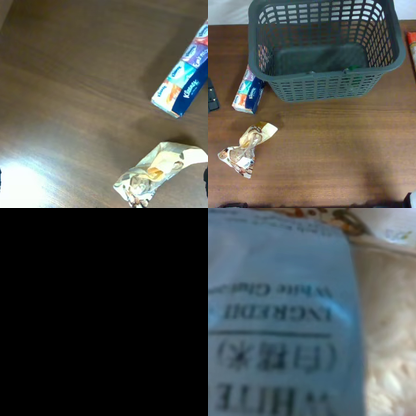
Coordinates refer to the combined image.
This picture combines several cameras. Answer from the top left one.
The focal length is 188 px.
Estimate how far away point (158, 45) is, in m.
0.48
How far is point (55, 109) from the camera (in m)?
0.49
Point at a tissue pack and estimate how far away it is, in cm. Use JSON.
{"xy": [197, 60], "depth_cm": 39.7}
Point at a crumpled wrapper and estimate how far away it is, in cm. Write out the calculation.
Location: (160, 170)
Edges: (122, 198), (192, 145)
Apparent size = sqrt((192 - 122)**2 + (198 - 145)**2) = 88 px
Physical size ~ 17.5 cm
Depth = focal length * physical size / apparent size = 188 * 17.5 / 88 = 37.4 cm
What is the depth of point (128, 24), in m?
0.51
